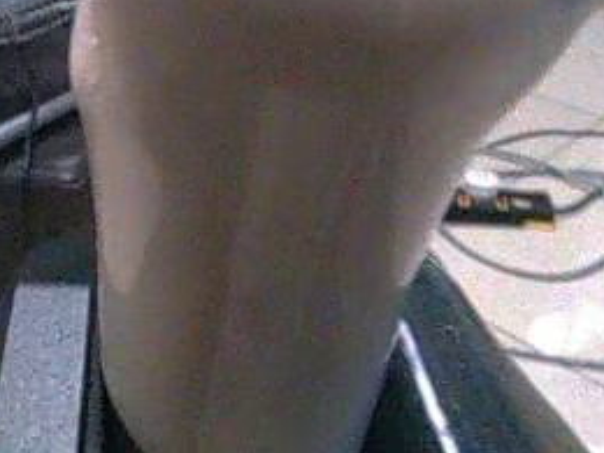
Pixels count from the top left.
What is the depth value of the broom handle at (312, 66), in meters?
That's 0.053 meters.
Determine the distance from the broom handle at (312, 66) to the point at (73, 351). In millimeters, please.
Somewhere around 29 millimeters.
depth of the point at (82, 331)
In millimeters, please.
The camera is 69 millimeters from the point at (82, 331).
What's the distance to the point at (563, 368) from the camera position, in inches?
Close to 41.5 inches.
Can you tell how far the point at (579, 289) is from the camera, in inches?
Roughly 45.3 inches from the viewpoint.
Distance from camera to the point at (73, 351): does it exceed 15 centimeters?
no
